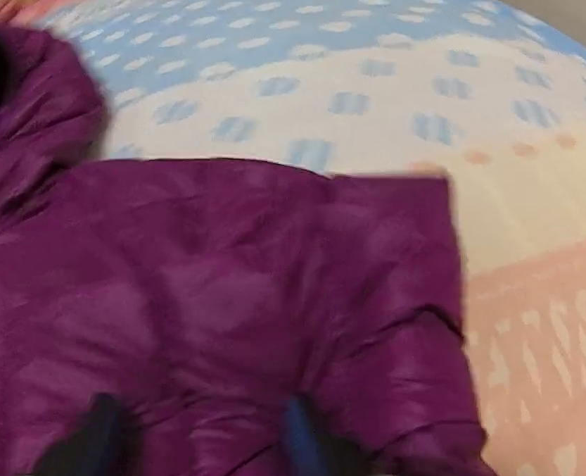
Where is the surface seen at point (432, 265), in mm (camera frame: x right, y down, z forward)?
(46, 8, 137)

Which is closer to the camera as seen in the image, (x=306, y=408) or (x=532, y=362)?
(x=306, y=408)

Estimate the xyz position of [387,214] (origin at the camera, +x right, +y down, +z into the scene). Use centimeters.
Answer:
(3.4, -0.9, 15.4)

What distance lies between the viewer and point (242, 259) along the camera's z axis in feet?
0.483

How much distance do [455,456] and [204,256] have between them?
4.17 inches

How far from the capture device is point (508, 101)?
0.849 feet

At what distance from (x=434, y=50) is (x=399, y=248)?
0.845 feet

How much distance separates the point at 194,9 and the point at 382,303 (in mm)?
504

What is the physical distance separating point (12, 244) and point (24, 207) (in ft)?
0.106

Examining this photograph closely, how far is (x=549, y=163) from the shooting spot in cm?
20.9

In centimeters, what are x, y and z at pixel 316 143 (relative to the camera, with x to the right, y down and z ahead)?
(1.4, -5.1, 23.4)

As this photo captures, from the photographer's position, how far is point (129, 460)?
100 mm

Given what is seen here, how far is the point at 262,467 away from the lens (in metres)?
0.102

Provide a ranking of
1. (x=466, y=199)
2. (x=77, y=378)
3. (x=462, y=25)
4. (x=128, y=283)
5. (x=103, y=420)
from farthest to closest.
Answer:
(x=462, y=25), (x=466, y=199), (x=128, y=283), (x=77, y=378), (x=103, y=420)

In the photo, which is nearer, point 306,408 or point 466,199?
point 306,408

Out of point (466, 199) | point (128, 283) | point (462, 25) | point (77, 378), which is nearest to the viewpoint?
point (77, 378)

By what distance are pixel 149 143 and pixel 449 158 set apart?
17.5 cm

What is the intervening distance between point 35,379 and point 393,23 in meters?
0.410

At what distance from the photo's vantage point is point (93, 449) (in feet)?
0.252

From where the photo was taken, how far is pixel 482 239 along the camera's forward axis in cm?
17.8

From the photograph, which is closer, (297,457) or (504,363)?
(297,457)

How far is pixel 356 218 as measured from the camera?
153 mm

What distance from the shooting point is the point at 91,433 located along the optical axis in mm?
83
